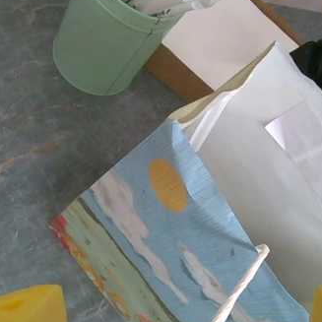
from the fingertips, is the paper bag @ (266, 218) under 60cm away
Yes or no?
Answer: yes
